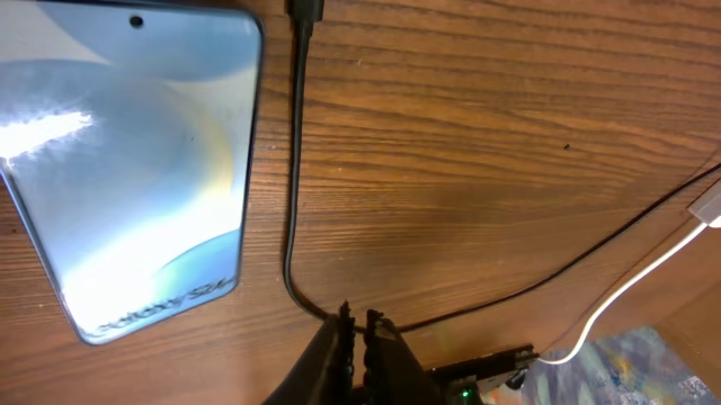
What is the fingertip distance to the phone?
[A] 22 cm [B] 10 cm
B
